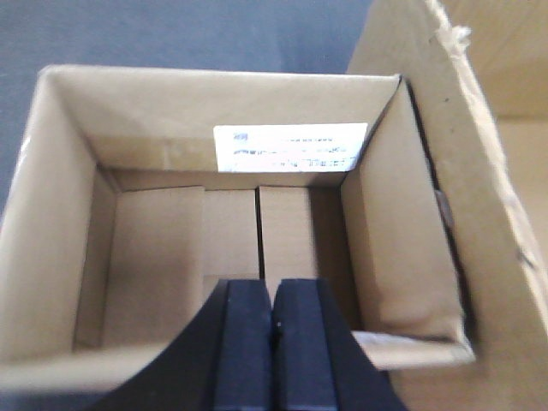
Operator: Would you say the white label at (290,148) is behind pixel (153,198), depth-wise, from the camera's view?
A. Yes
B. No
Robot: B
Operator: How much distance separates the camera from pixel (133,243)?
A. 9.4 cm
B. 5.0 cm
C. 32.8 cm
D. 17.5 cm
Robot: C
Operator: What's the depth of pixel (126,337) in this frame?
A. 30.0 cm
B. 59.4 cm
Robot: A
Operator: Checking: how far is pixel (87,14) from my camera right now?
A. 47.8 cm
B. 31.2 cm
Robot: A
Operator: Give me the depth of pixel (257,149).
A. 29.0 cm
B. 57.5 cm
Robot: A
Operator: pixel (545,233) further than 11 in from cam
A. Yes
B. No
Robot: A
